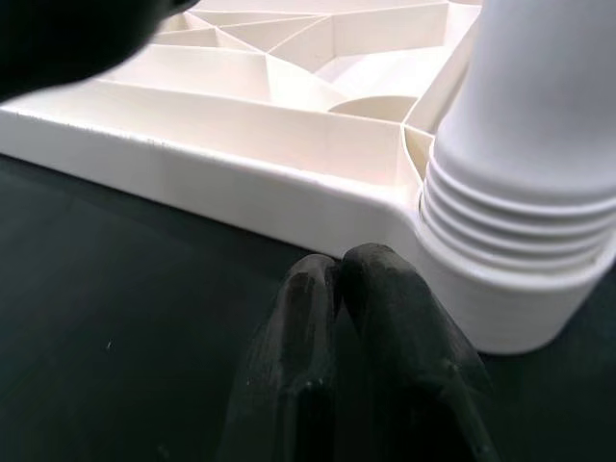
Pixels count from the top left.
the surface at (x=177, y=236) camera range: 189mm
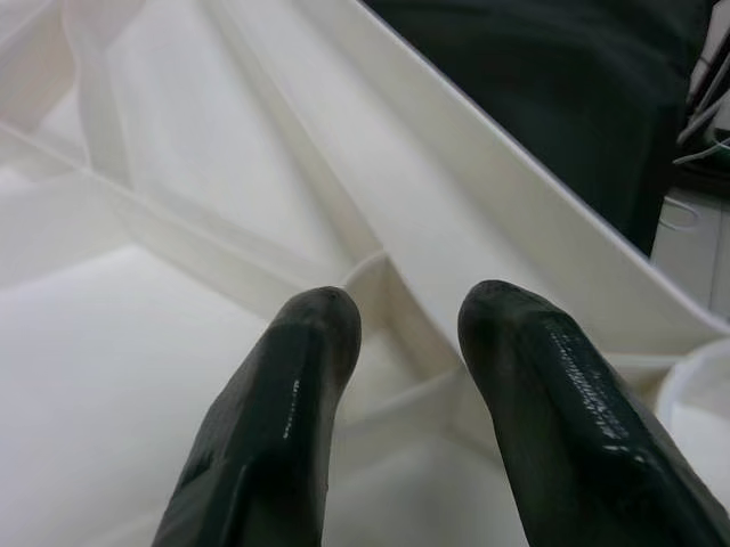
the surface at (x=497, y=290) camera range: 90mm
